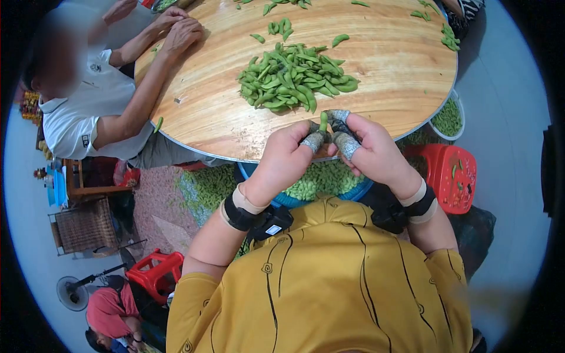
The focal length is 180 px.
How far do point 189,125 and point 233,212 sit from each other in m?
0.249

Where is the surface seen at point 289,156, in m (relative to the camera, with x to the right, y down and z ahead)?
(0.011, -0.018, 0.222)

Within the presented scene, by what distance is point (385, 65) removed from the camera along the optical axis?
292 millimetres

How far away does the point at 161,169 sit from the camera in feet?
4.230

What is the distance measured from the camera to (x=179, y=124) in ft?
1.218

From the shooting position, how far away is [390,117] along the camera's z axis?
0.295m

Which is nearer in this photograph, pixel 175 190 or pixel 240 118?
pixel 240 118

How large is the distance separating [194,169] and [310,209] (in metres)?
1.093

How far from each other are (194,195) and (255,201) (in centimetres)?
118.7

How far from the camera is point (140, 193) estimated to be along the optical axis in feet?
4.382

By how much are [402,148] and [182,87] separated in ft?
3.520

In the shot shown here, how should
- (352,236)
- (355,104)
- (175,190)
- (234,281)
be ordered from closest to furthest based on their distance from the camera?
1. (234,281)
2. (352,236)
3. (355,104)
4. (175,190)

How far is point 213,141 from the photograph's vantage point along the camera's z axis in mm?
354

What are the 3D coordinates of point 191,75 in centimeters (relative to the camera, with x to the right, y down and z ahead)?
(-21.8, -23.7, 36.4)

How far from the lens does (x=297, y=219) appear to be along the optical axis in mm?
331

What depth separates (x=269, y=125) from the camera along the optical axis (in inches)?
13.13

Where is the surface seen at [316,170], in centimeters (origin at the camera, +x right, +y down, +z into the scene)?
(10.3, -0.2, 51.0)

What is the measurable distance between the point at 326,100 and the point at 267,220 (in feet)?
0.778

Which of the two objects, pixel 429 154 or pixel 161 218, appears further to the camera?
pixel 161 218

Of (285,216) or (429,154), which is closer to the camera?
(285,216)

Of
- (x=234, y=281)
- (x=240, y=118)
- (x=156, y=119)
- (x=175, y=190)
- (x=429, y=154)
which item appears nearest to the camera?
(x=234, y=281)

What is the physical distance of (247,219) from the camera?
0.793ft

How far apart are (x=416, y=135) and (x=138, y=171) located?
218.7cm
